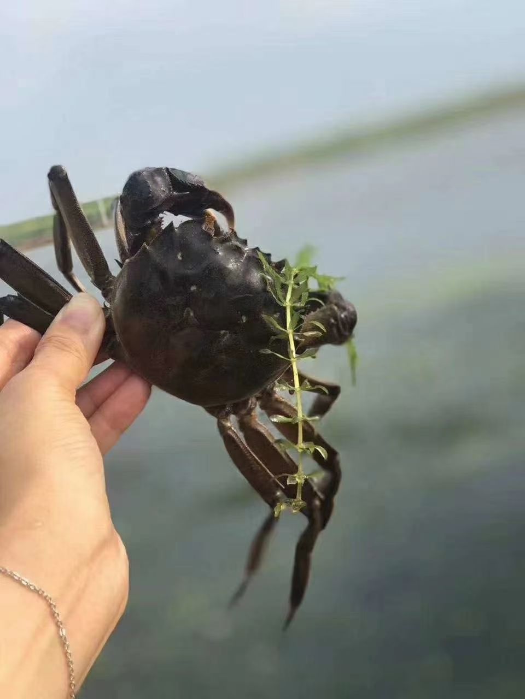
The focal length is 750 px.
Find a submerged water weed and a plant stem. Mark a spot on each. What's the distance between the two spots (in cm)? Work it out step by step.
Submerged water weed: pixel (297, 312), depth ≈ 28.2 cm
Plant stem: pixel (296, 386), depth ≈ 26.1 cm
Offset in the image plane ≈ 2.7 cm
Depth offset = 28.2 - 26.1 = 2.1 cm
Distance = √(offset in the image plane² + depth offset²) = √(2.7² + 2.1²) = 3.4 cm
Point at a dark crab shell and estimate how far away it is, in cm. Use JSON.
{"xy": [198, 315], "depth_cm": 28.5}
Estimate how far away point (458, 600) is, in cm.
39.1
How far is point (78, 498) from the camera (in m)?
0.24
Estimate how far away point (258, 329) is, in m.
0.29
